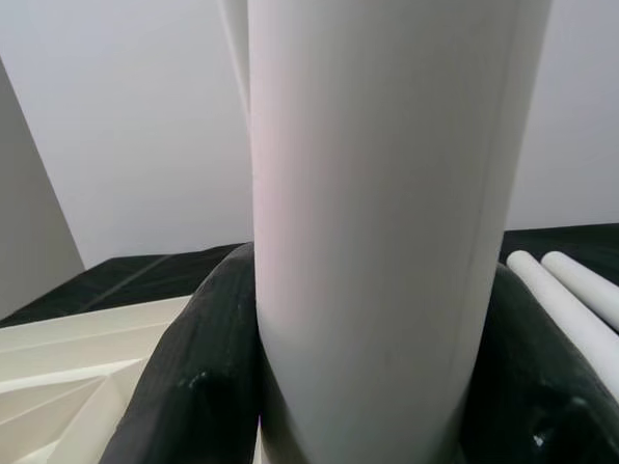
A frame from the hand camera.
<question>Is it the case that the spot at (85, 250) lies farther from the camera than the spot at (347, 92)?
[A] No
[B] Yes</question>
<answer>B</answer>
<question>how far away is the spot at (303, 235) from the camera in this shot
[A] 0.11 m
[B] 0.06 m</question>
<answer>B</answer>
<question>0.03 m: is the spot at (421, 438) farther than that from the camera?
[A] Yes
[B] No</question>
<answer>A</answer>
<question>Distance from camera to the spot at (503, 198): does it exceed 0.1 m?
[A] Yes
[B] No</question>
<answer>B</answer>
